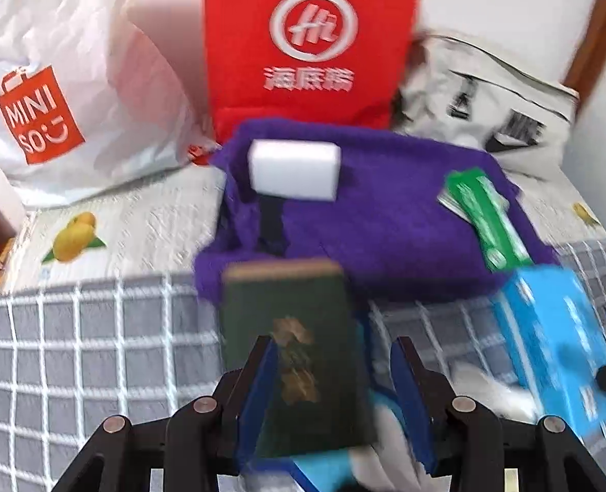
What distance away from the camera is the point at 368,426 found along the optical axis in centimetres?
14.4

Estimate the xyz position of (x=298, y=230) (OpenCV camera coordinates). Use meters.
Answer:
(-0.004, -0.014, 0.286)

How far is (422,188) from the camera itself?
34.8cm

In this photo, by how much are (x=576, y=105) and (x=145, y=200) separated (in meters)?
0.843

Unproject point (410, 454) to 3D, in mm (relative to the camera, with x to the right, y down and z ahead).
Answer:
(69, 140, 169)

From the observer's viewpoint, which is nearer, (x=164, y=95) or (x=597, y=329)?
(x=597, y=329)

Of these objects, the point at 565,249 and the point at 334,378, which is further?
the point at 565,249

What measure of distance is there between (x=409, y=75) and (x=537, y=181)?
0.284 meters

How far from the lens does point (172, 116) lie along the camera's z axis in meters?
0.305

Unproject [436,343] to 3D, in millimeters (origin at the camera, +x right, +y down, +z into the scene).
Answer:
(109, 80, 234)

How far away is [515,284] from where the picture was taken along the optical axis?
225mm

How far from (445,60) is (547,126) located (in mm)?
202

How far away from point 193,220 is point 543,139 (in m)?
0.503

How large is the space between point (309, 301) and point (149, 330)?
130 millimetres

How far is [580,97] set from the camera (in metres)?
0.442

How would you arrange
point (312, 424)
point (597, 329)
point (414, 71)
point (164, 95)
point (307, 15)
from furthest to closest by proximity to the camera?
point (414, 71)
point (164, 95)
point (307, 15)
point (597, 329)
point (312, 424)

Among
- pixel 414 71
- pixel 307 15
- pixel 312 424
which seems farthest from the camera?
pixel 414 71

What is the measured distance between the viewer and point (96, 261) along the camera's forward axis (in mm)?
259

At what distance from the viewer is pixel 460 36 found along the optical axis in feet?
1.015

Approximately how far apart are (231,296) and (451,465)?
153 mm

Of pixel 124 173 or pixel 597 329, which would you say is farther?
pixel 124 173

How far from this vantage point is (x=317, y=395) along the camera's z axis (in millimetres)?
151

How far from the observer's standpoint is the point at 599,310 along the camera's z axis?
0.260 meters
